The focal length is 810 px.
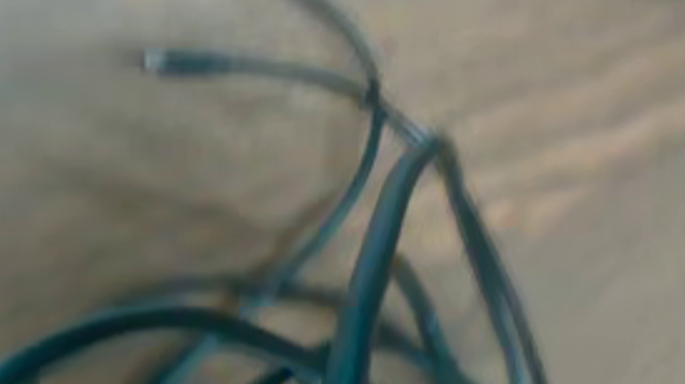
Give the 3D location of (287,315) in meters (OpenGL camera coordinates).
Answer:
(-0.020, -0.045, -0.294)

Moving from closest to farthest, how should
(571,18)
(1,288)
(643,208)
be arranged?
(1,288) < (643,208) < (571,18)

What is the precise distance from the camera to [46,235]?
11.60 inches

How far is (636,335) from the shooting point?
31.0cm

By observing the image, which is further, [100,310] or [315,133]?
[315,133]

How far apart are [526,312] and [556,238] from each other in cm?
3.5

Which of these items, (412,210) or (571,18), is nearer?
(412,210)

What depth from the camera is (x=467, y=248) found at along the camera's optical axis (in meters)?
0.316

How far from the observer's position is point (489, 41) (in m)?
0.361

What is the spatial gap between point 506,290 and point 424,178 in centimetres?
5.5

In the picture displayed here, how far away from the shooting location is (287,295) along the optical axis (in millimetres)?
297

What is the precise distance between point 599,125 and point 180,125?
0.175 m

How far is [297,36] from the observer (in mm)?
348

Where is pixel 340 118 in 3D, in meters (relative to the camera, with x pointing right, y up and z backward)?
(-0.001, 0.029, -0.334)

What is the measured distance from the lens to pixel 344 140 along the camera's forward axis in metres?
0.329

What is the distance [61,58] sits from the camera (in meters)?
0.328

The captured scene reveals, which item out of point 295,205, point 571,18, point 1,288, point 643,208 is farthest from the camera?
point 571,18

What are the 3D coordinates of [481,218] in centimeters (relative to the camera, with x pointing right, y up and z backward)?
(5.5, -1.1, -32.2)

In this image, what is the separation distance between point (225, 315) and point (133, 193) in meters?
0.060

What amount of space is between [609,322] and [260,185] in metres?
0.145

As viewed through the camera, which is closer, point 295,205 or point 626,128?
point 295,205

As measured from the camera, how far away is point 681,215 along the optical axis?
336 millimetres

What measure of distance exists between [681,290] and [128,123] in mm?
228
